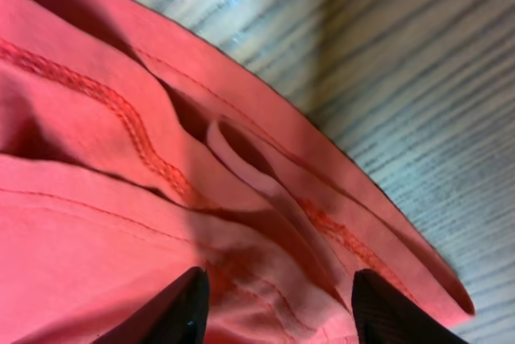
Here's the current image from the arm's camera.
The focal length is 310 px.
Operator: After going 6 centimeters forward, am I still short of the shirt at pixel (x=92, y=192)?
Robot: no
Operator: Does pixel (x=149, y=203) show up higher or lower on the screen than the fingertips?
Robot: Pixel (x=149, y=203) is higher in the camera image.
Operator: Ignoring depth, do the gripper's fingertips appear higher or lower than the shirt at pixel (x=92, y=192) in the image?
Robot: The gripper's fingertips are lower in the image.
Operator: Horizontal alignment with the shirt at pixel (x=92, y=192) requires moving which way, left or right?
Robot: For the shirt at pixel (x=92, y=192), it's left.
